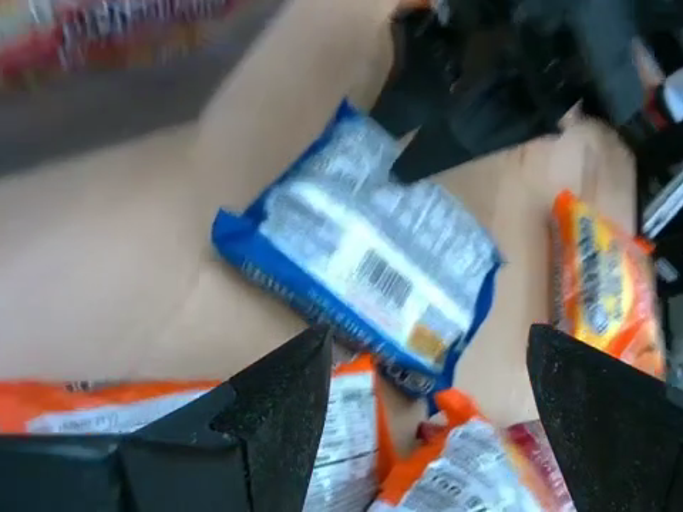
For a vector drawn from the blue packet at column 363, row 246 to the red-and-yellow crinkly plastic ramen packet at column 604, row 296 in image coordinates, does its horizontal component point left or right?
right

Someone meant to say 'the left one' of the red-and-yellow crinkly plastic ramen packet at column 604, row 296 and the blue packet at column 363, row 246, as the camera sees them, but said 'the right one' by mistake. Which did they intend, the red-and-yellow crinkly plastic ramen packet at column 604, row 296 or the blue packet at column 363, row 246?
the blue packet

